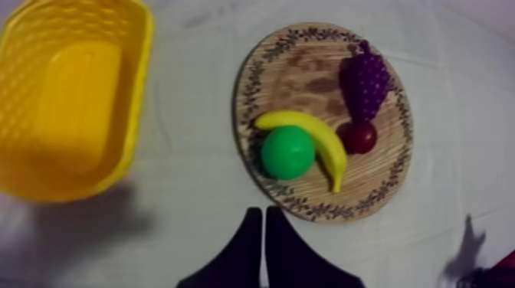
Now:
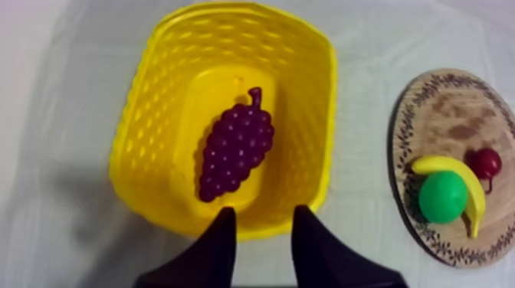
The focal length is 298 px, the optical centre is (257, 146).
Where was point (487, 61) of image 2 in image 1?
[365, 15]
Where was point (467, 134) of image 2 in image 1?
[330, 87]
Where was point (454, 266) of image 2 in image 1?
[313, 221]
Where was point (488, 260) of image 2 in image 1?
[357, 215]
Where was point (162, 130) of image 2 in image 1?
[23, 110]
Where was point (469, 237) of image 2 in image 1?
[331, 192]
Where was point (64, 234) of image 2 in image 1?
out of view
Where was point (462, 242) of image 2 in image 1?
[322, 197]
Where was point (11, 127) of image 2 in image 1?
out of view
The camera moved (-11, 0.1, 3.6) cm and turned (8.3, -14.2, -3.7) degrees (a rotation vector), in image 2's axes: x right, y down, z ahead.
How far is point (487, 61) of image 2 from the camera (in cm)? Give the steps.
In image 1: (365, 15)
Lens distortion: too large to triangulate
Depth ~ 44.1 cm
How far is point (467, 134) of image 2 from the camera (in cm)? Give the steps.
In image 1: (330, 87)
Lens distortion: too large to triangulate
Depth ~ 40.0 cm
